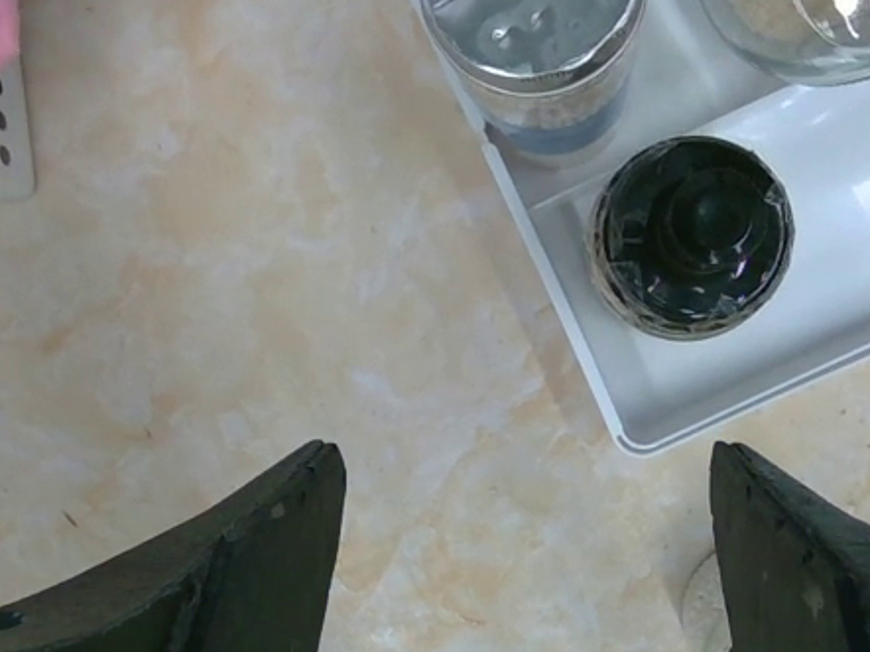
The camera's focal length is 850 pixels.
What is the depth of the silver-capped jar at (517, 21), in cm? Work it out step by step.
Physical span ~ 5.3 cm
Opposite edges: (426, 21), (640, 21)
Span in the image = 640 - 426 = 214 px
Distance from the camera = focal length * physical span / span in the image = 850 * 5.3 / 214 = 21.1 cm
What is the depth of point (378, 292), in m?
0.372
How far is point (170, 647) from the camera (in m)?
0.075
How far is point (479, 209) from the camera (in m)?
0.366
